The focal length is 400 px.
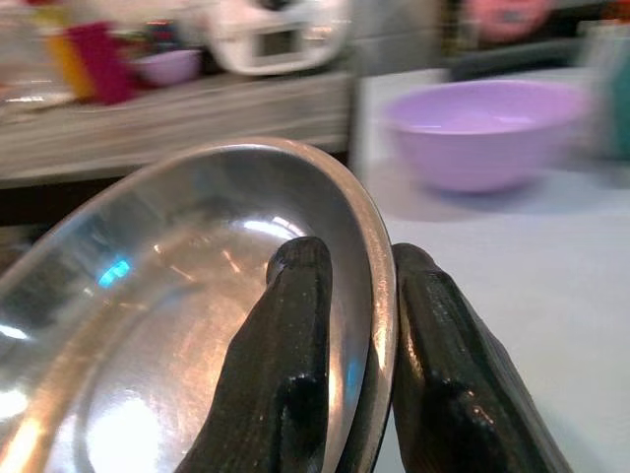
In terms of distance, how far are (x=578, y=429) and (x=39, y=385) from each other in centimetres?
21.2

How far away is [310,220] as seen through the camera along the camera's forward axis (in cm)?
14.1

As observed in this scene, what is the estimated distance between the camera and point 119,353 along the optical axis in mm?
160

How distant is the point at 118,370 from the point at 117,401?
13 millimetres

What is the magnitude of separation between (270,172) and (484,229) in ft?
0.62

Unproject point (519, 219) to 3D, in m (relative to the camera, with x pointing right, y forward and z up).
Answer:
(0.142, 0.276, 0.007)

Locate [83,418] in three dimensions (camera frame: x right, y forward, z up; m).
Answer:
(-0.084, 0.145, -0.069)

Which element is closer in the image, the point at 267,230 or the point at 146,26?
the point at 267,230

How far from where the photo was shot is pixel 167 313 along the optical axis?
166mm

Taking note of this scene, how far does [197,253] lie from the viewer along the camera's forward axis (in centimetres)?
17.3

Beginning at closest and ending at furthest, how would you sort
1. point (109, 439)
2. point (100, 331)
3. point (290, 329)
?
point (290, 329) → point (109, 439) → point (100, 331)

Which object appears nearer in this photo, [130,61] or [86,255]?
[86,255]

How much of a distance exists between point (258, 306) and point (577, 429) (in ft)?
0.51

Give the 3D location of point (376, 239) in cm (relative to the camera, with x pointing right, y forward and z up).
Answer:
(1.4, 8.9, -0.2)

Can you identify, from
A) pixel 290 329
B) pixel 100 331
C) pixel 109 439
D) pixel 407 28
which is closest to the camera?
pixel 290 329

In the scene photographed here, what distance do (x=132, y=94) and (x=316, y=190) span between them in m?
0.90

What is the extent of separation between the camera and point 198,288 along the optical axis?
0.17 meters

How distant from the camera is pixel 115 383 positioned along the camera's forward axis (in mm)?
151

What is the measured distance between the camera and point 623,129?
0.982 feet

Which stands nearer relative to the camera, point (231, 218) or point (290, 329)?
point (290, 329)

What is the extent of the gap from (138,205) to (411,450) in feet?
0.49

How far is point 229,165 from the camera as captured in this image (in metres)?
0.15

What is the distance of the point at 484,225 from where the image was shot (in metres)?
0.28
